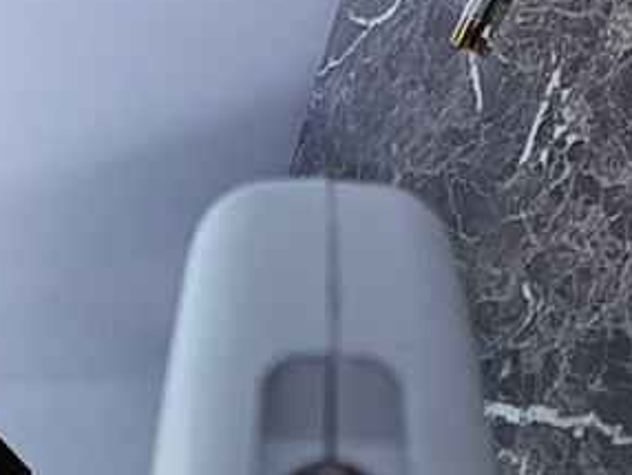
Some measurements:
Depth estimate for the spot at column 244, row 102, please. The range from the camera to the spot at column 244, row 102 is 700 mm.
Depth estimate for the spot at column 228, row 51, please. The range from the camera to the spot at column 228, row 51 is 690 mm.
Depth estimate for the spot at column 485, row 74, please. The range from the camera to the spot at column 485, row 74 is 322 mm.
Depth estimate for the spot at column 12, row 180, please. The range from the camera to the spot at column 12, row 180 is 670 mm.
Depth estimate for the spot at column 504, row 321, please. The range from the camera to the spot at column 504, row 321 is 253 mm.
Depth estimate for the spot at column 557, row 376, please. The range from the camera to the spot at column 557, row 376 is 214 mm.
